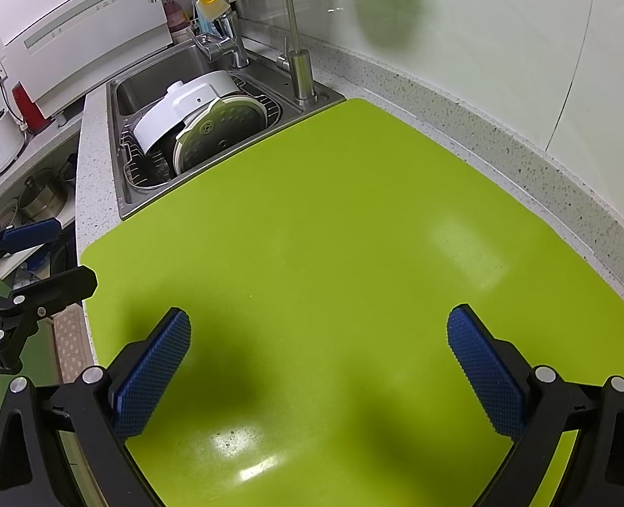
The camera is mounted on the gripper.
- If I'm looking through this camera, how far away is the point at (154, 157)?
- around 20.1 in
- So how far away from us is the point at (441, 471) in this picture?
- around 7.4 in
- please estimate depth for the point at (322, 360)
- around 10.0 in
